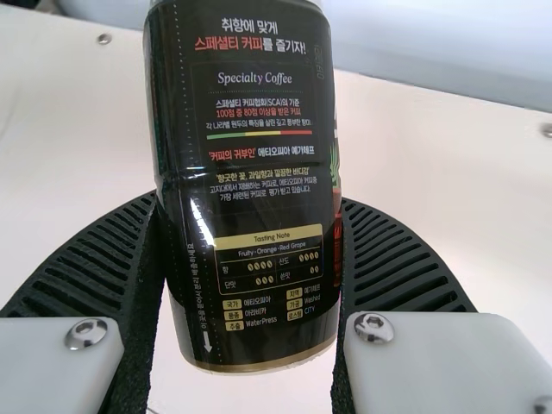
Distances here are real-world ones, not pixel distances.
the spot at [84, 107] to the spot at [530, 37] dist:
16.2 in
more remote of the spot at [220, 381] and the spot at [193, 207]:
the spot at [220, 381]
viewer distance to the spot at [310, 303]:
3.9 in
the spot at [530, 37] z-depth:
11.3 in
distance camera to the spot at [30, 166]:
12.4 in
